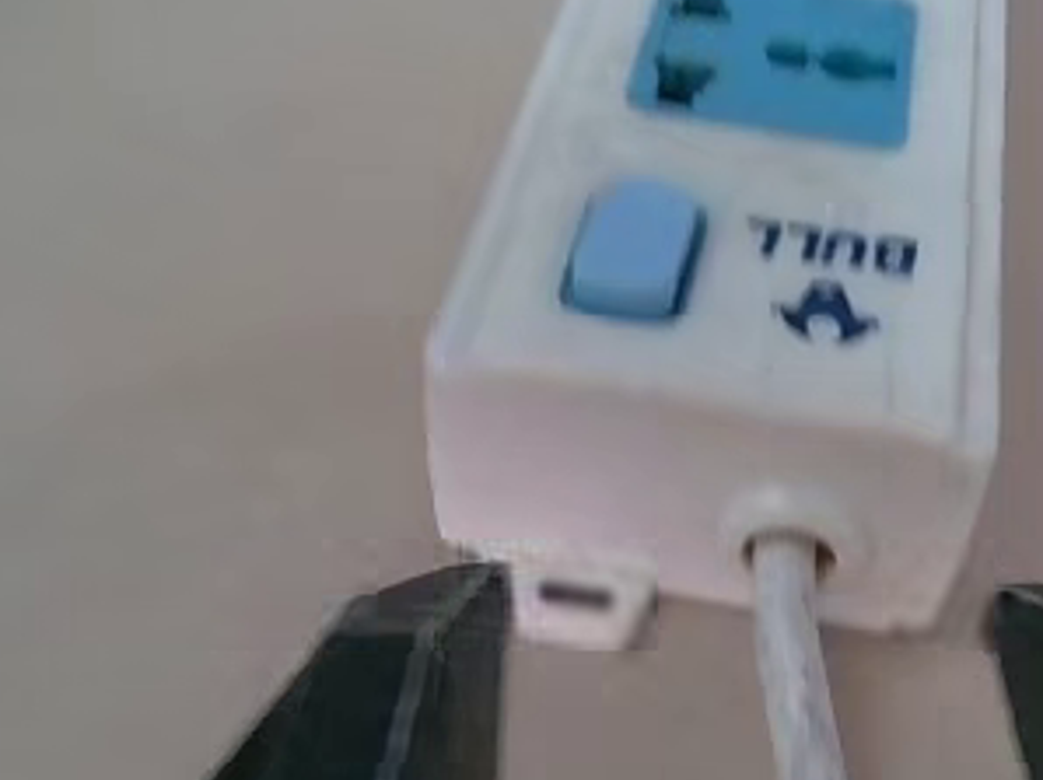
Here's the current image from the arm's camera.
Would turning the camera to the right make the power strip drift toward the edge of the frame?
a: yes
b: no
b: no
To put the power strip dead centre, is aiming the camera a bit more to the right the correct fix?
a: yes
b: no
a: yes
